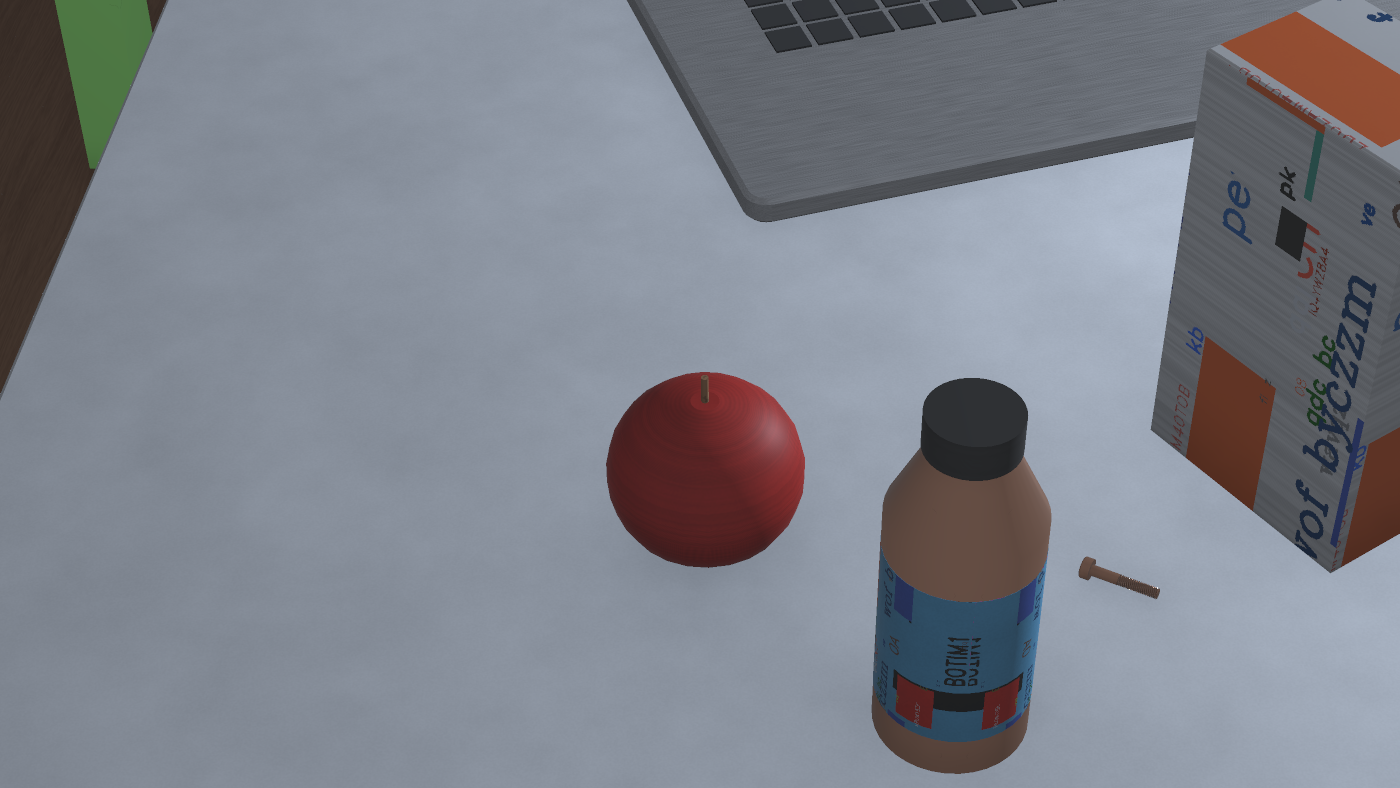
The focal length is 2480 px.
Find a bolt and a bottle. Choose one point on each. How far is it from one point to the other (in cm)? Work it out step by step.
Bolt: pixel (1115, 578), depth ≈ 82.8 cm
Bottle: pixel (960, 584), depth ≈ 71.7 cm
Offset in the image plane ≈ 6.4 cm
Depth offset = 82.8 − 71.7 = 11.1 cm
Distance = √(offset in the image plane² + depth offset²) = √(6.4² + 11.1²) = 12.8 cm
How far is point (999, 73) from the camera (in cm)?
104.5
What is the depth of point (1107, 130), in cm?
101.3
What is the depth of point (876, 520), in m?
0.858
